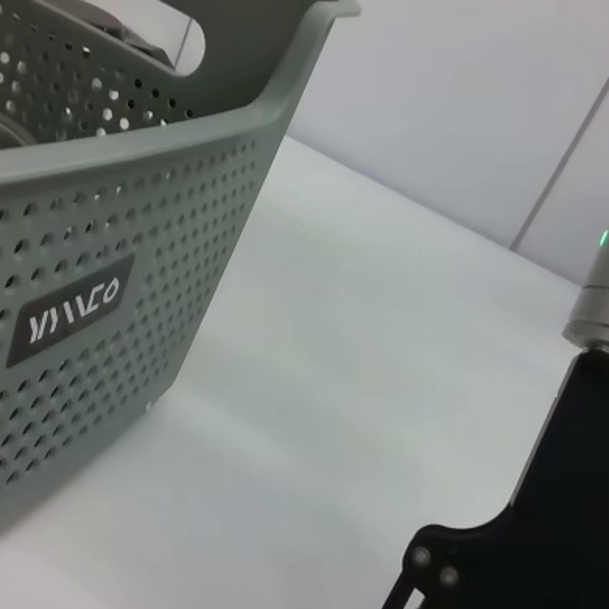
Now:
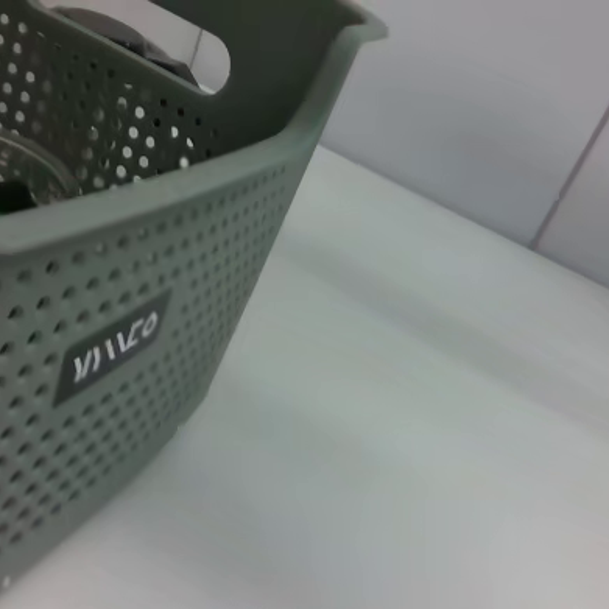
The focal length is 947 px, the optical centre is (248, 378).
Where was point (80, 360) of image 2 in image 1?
[36, 320]
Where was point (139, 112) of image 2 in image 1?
[113, 94]
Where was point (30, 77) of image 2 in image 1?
[4, 57]
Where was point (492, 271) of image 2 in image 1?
[474, 270]
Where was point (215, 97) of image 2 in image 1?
[189, 78]
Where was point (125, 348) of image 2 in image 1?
[85, 312]
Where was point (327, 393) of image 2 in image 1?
[302, 380]
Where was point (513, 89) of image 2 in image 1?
[496, 90]
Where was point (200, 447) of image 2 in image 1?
[169, 429]
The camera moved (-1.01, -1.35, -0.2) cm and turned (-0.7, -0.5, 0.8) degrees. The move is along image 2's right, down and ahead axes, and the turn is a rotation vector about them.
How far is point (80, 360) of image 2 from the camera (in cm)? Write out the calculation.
Same point in image 1: (36, 320)
Lens distortion: small
Without the rotation = (36, 320) rotated by (0.7, 0.5, -0.8) degrees = (44, 311)
Parallax in y = 311 - 360 = -49 px
Pixels from centre = 311 - 378 = -67 px
Depth = (focal length × move down - pixels from centre × move ahead) / parallax = (947 × (-1.35) - (-67) × (-0.2)) / (-49) = (-1278.45 - 13.4) / (-49) = -1291.85 / (-49) = 26.4 cm
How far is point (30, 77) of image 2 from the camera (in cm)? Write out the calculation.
Same point in image 1: (4, 57)
Lens distortion: small
Without the rotation = (4, 57) rotated by (0.7, 0.5, -0.8) degrees = (7, 48)
Parallax in y = 48 - 77 = -29 px
Pixels from centre = 48 - 378 = -330 px
Depth = (focal length × move down - pixels from centre × move ahead) / parallax = (947 × (-1.35) - (-330) × (-0.2)) / (-29) = (-1278.45 - 66) / (-29) = -1344.45 / (-29) = 46.4 cm
